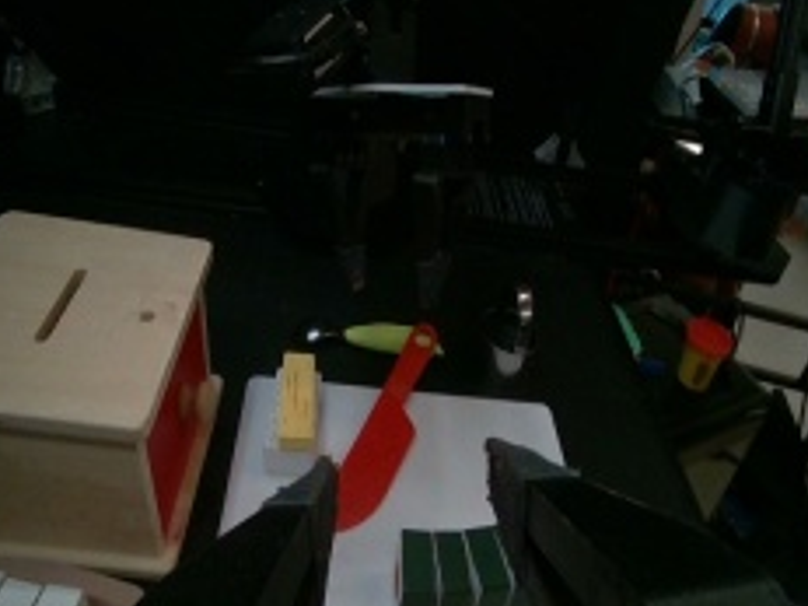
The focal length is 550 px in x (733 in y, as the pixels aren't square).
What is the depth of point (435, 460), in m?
0.462
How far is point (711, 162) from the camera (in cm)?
76.3
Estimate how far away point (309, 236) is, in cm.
63.2
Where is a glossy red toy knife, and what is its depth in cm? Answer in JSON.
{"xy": [386, 439], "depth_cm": 45.8}
